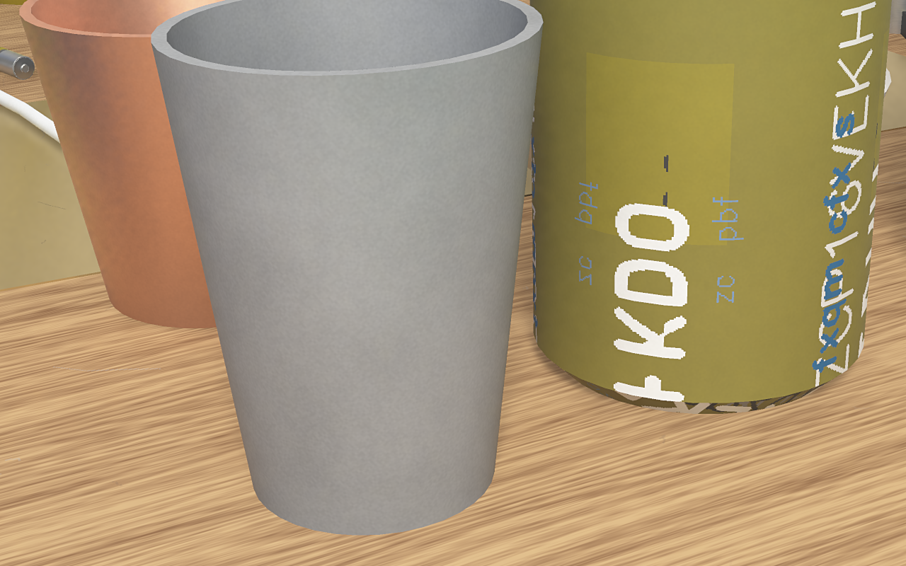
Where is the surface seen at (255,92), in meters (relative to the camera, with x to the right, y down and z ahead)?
(-0.035, -0.034, 0.270)

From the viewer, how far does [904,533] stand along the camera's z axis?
0.310m

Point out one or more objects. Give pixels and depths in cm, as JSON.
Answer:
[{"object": "cup", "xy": [358, 239], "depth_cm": 28.2}]

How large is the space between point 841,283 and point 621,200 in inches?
2.25

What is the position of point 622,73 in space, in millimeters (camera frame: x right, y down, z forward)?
(37, -46, 329)

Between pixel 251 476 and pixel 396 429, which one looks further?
pixel 251 476

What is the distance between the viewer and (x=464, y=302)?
0.298 metres

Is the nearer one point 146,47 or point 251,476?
point 251,476

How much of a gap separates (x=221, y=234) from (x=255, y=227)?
0.035 ft

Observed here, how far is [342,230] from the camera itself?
28.1 cm

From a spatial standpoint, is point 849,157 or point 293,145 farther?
point 849,157

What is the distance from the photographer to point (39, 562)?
310 mm

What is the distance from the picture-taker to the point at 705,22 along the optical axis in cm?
31.8

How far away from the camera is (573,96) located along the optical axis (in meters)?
0.341

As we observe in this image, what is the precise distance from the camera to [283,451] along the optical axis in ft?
1.021

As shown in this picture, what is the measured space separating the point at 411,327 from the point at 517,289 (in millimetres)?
143

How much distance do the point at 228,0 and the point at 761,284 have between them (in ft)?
0.438

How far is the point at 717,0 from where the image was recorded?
0.316m
